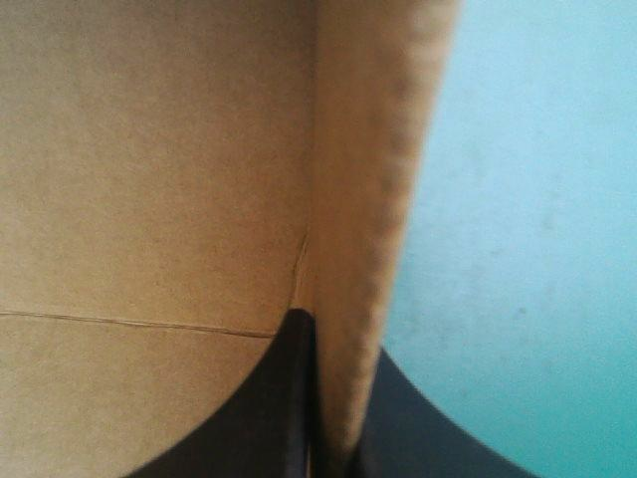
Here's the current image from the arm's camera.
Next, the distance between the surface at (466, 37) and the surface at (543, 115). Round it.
About 5 centimetres apart.
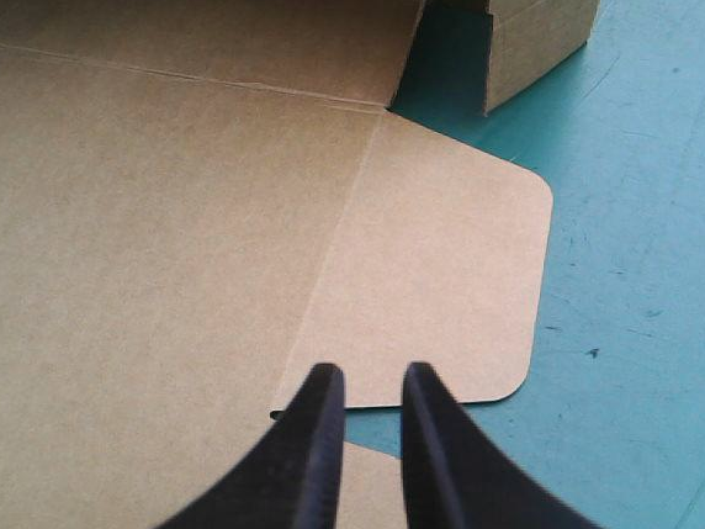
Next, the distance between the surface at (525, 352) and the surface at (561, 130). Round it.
About 13 centimetres apart.
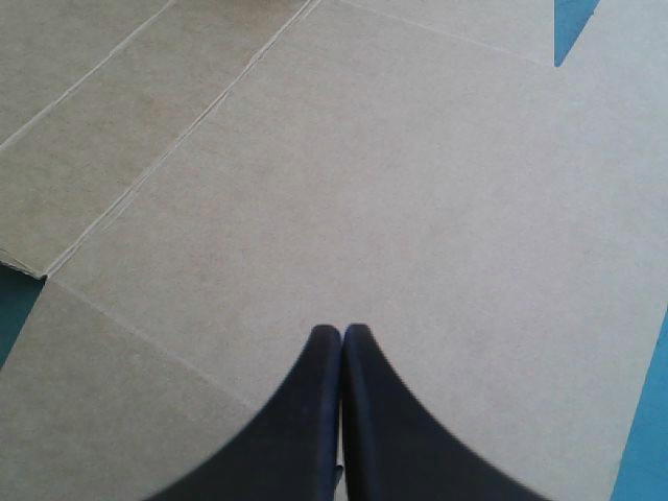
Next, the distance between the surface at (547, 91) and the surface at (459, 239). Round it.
About 13 centimetres apart.
